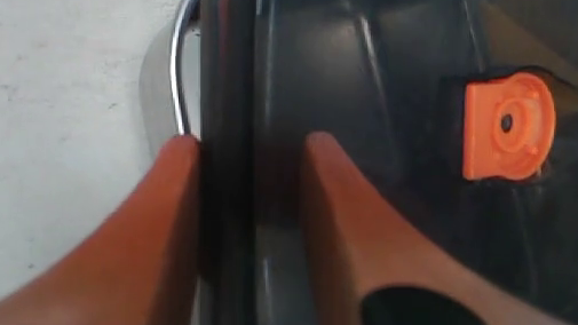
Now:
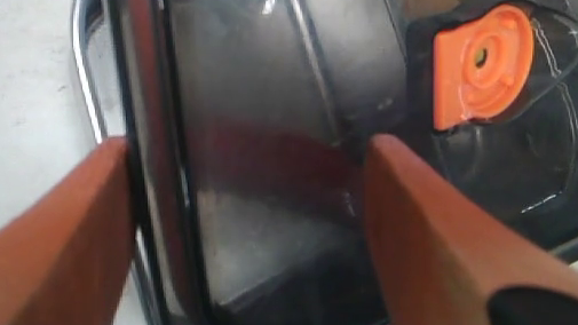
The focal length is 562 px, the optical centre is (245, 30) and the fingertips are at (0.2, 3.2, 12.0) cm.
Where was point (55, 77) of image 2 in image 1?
[107, 92]
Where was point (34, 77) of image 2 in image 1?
[86, 90]
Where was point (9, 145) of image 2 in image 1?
[52, 162]
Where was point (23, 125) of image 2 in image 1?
[69, 141]
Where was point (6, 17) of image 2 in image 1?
[63, 24]
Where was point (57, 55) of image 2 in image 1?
[111, 69]
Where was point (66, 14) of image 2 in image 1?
[125, 26]
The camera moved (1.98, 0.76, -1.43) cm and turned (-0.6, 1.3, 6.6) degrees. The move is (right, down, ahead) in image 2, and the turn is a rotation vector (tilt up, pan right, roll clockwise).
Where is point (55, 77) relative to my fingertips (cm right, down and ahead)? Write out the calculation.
In image 1: (107, 92)
Lens distortion: small
With the camera's turn undone = (107, 92) rotated by (0.6, -1.3, -6.6) degrees = (101, 103)
Shift in x = 101 - 55 = 46 px
Pixels from centre = 101 - 245 = -144 px
Depth = (focal length * move right - pixels from centre * move ahead) / shift = (562 * 1.98 - (-144) * (-1.43)) / 46 = (1112.76 - 205.92) / 46 = 906.84 / 46 = 19.7 cm
Right of the camera = (x - centre x) * depth / focal length = (55 - 245) * 19.7 / 562 = -6.7 cm
Down from the camera = (y - centre y) * depth / focal length = (77 - 30) * 19.7 / 562 = 1.6 cm
From the fingertips = (right, down, depth) - fingertips = (-6.7, 1.6, 19.7) - (0.2, 3.2, 12.0) = (-6.9, -1.6, 7.7) cm
Between the fingers? no
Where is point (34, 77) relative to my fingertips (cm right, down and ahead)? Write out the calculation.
In image 1: (86, 90)
Lens distortion: small
With the camera's turn undone = (86, 90) rotated by (0.6, -1.3, -6.6) degrees = (80, 103)
Shift in x = 80 - 34 = 46 px
Pixels from centre = 80 - 245 = -165 px
Depth = (focal length * move right - pixels from centre * move ahead) / shift = (562 * 1.98 - (-165) * (-1.43)) / 46 = (1112.76 - 235.95) / 46 = 876.81 / 46 = 19.1 cm
Right of the camera = (x - centre x) * depth / focal length = (34 - 245) * 19.1 / 562 = -7.2 cm
Down from the camera = (y - centre y) * depth / focal length = (77 - 30) * 19.1 / 562 = 1.6 cm
From the fingertips = (right, down, depth) - fingertips = (-7.2, 1.6, 19.1) - (0.2, 3.2, 12.0) = (-7.4, -1.6, 7.1) cm
Between the fingers? no
